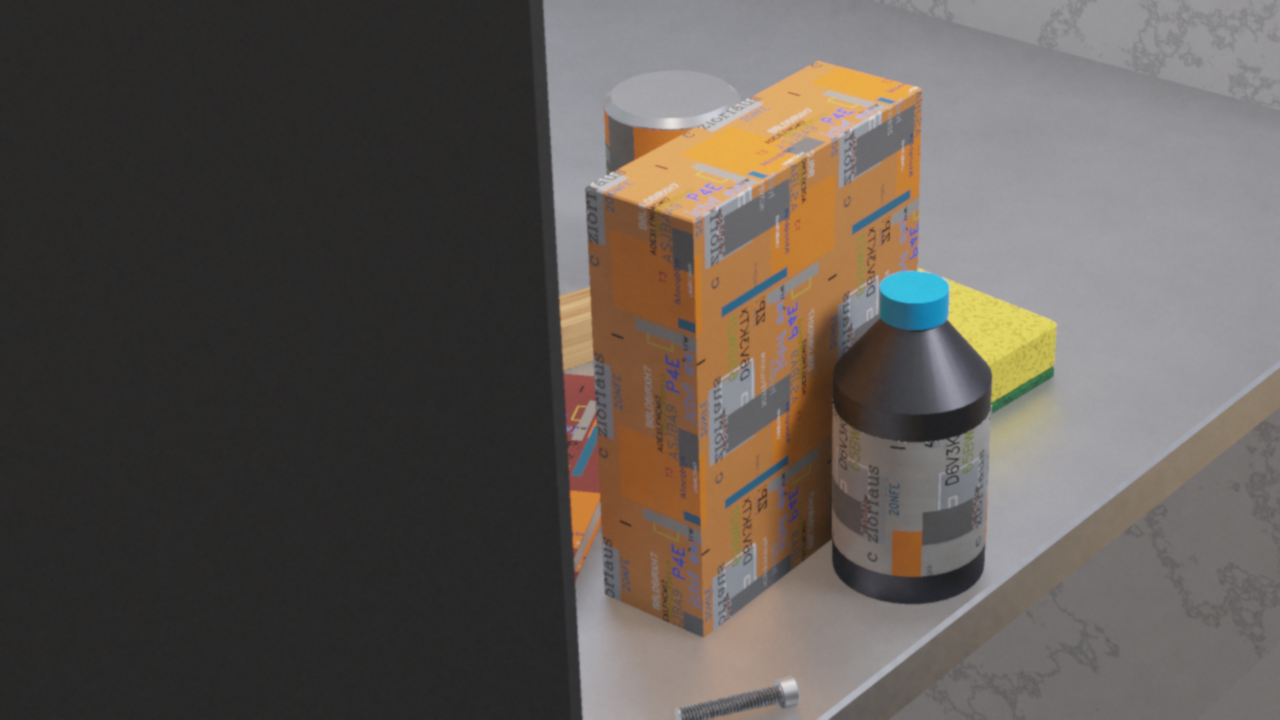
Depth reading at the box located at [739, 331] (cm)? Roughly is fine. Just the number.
103

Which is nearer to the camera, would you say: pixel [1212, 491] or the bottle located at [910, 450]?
bottle located at [910, 450]

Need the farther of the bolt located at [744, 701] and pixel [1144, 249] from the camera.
pixel [1144, 249]

